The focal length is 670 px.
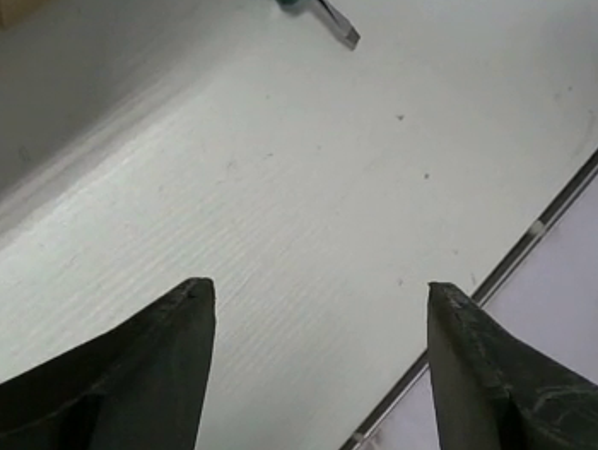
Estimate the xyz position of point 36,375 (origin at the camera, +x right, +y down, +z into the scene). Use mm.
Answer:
(-36, 20, 94)

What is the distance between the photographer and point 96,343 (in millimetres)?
107

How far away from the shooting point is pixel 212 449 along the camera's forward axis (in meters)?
0.315

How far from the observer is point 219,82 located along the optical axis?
0.329 meters

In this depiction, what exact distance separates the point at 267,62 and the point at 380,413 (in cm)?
18.8

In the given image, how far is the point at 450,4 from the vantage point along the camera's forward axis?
14.96 inches

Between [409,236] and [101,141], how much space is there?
0.163 meters

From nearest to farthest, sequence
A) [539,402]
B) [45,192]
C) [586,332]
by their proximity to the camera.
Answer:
[539,402]
[45,192]
[586,332]

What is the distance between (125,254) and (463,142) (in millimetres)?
194

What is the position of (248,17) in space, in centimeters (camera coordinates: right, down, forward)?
(-2.5, -10.3, 33.6)

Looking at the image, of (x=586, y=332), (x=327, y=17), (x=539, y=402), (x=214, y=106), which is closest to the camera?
(x=539, y=402)

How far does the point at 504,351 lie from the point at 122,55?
26.0 cm

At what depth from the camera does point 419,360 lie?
0.358 meters

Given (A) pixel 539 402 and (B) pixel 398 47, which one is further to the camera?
(B) pixel 398 47

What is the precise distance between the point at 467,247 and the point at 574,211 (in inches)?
3.16

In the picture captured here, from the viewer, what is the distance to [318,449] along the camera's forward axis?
0.333m

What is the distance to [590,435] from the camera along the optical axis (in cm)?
6.4

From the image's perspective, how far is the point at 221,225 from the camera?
324 millimetres

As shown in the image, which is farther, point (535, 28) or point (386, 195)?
point (535, 28)

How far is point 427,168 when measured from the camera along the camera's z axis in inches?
14.45

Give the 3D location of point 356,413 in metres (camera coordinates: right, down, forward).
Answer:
(0.030, 0.096, 0.341)

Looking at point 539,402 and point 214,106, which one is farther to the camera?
point 214,106

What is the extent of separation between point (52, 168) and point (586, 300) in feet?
1.009
